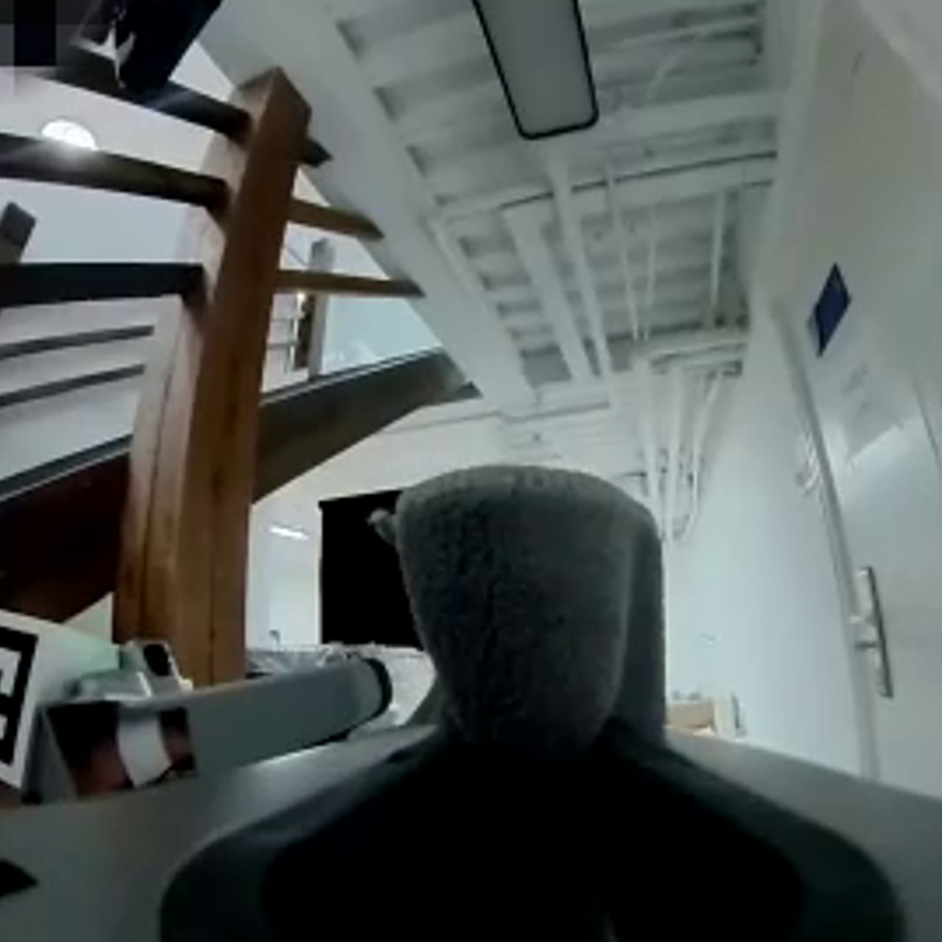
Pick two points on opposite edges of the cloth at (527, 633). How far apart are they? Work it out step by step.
Real span ≈ 5.1 cm
Edges: (520, 466), (533, 746)
Span in the image = √((533 - 520)² + (746 - 466)²) = 280 px
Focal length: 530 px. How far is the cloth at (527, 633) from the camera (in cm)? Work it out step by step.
Distance from the camera = focal length × real span / span in the image = 530 × 5.1 / 280 = 9.7 cm
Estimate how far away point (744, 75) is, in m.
1.409
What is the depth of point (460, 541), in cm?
9.4
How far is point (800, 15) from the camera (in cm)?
96.7
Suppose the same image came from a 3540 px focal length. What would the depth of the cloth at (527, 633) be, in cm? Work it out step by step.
Distance from the camera = focal length × real span / span in the image = 3540 × 5.1 / 280 = 64.5 cm
